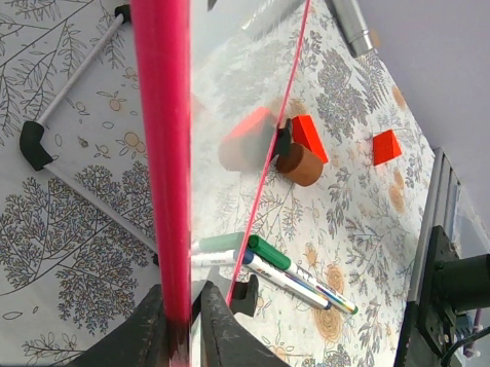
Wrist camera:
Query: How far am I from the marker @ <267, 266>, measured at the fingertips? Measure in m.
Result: roughly 0.187 m
